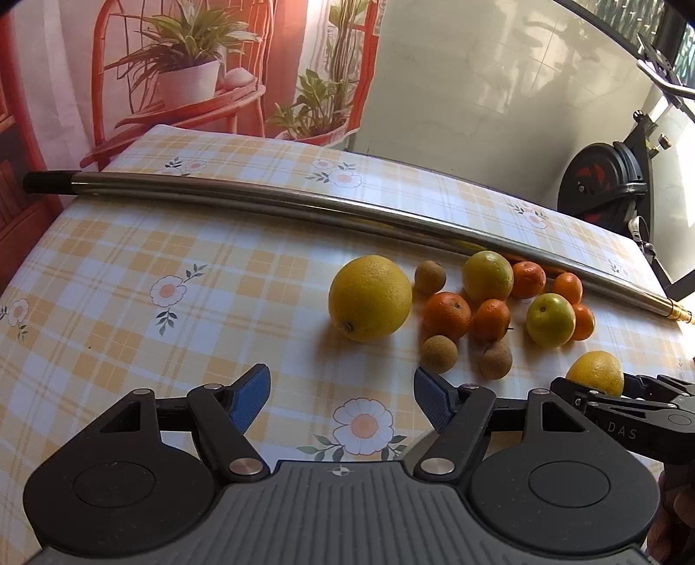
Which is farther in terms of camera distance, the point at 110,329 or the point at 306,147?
the point at 306,147

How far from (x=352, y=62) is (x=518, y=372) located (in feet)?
3.24

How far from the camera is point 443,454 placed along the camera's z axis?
64 millimetres

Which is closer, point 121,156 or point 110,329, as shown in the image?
point 110,329

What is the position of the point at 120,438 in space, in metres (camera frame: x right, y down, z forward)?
(-0.054, 0.035, 0.060)

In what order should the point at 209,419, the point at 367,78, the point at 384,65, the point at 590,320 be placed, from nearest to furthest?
the point at 209,419
the point at 590,320
the point at 367,78
the point at 384,65

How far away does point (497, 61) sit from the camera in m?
0.93

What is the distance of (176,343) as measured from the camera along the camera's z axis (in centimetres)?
20.8

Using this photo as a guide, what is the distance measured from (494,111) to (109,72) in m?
1.34

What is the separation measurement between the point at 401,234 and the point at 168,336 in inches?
8.47

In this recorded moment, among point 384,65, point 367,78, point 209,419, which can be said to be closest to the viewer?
point 209,419

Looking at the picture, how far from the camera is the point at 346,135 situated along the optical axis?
3.504 ft

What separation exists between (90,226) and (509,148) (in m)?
1.51

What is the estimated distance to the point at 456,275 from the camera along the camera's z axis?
11.46 inches

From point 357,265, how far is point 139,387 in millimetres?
170

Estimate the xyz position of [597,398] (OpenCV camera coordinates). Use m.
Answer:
(0.173, 0.070, 0.160)

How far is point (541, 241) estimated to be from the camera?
358 millimetres

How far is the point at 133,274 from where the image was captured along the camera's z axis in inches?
9.27

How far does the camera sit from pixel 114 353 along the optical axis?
0.630 feet

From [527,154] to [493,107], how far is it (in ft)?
0.95

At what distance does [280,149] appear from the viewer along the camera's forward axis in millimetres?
391

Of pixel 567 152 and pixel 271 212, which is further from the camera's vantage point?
pixel 567 152

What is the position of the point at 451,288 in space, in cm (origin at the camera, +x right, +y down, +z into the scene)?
(9.9, -0.5, 27.9)
